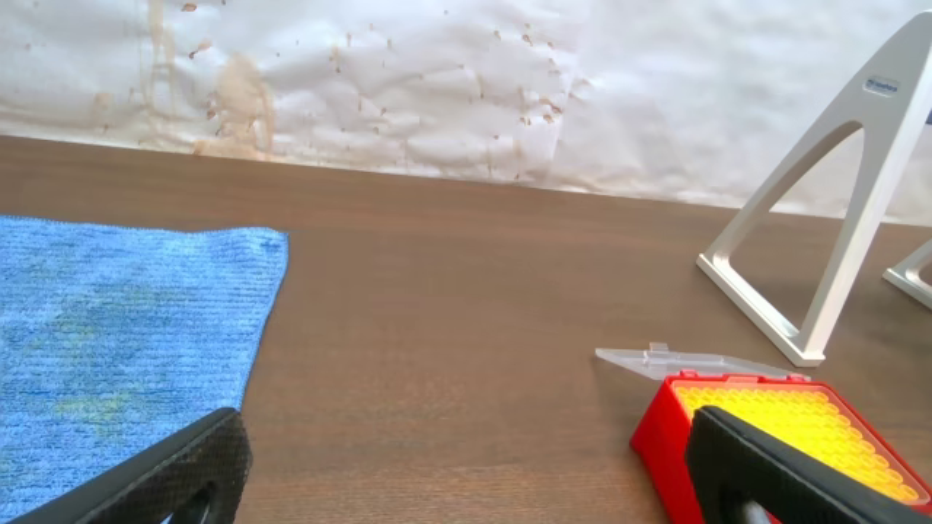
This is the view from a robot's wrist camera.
Operator: What is the remaining forward travel for the fingers to reach the cloth seen at (118, 350)? A rough figure will do. Write numbers in words.
Robot: Six inches.
Operator: gripper has to go left to reach the cloth seen at (118, 350)? (yes/no)
Robot: Yes.
